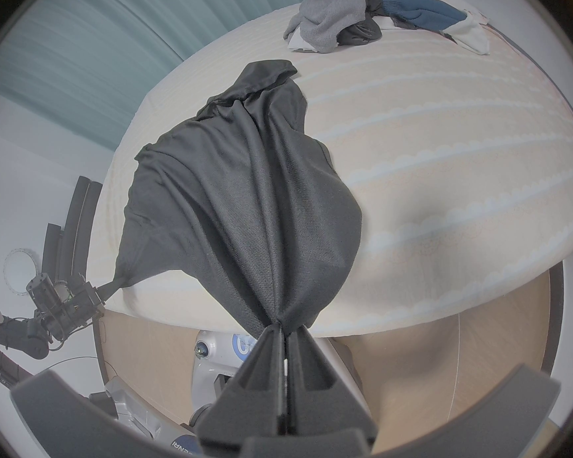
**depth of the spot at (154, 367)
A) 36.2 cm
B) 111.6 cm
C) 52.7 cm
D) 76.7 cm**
D

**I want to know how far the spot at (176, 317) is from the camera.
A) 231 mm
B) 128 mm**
A

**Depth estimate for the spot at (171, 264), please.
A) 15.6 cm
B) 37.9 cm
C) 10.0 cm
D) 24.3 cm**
D

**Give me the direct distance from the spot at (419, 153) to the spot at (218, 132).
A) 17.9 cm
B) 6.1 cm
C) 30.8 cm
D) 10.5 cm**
C

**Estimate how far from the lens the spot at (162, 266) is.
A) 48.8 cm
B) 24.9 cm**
B

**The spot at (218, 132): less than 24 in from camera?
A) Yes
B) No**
A

